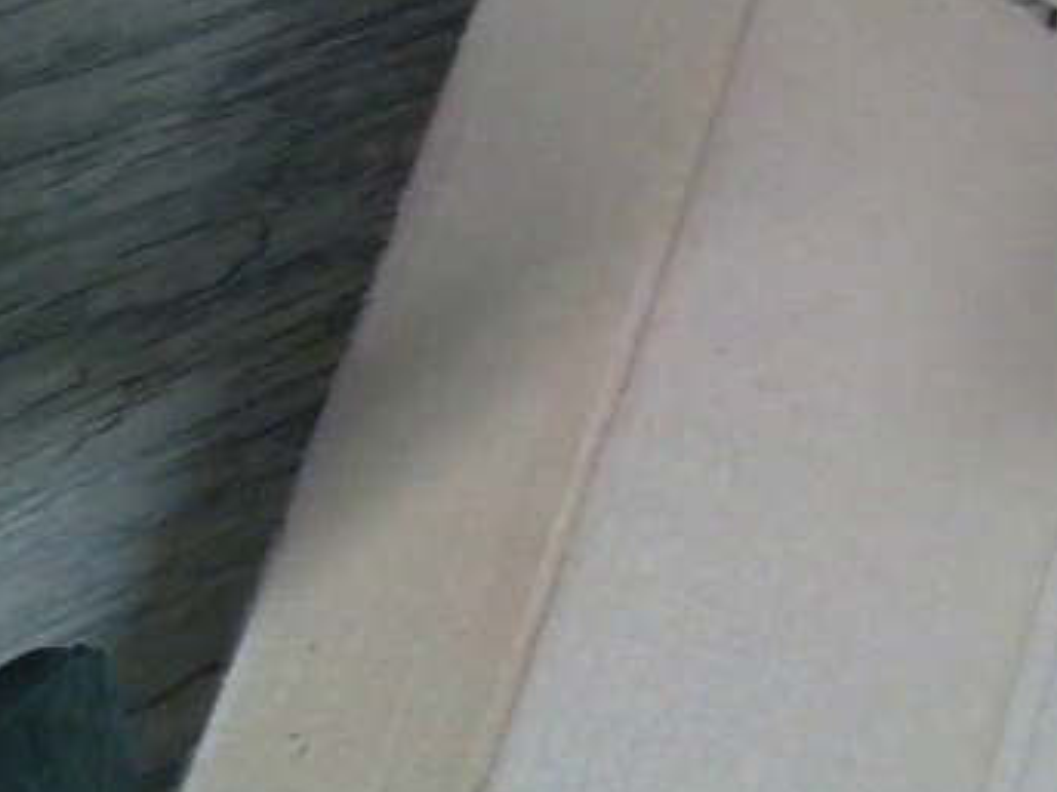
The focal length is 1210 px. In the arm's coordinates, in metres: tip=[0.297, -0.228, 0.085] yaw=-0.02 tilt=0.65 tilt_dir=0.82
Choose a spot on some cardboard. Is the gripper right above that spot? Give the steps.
Cardboard: at (855, 405)
Going straight down, the gripper lands at: (420, 546)
Gap right in the picture: about 0.072 m
Gap up in the picture: about 0.016 m
Picture right, in the arm's axes = (cos(yaw), sin(yaw)) = (cos(-0.02), sin(-0.02)) = (1.000, -0.020)
Picture up, in the arm's axes = (-sin(yaw), cos(yaw)) = (0.020, 1.000)
Move = gap right * picture right + gap up * picture up = 0.072 * (1.000, -0.020) + 0.016 * (0.020, 1.000) = (0.072, 0.015) m
Goal = tip + move = (0.297, -0.228) + (0.072, 0.015) = (0.369, -0.213) m
Distance to move = sqrt(0.072^2 + 0.015^2) = 0.074 m
Lined up (within 0.02 m)? 0.074 >= 0.02, so no
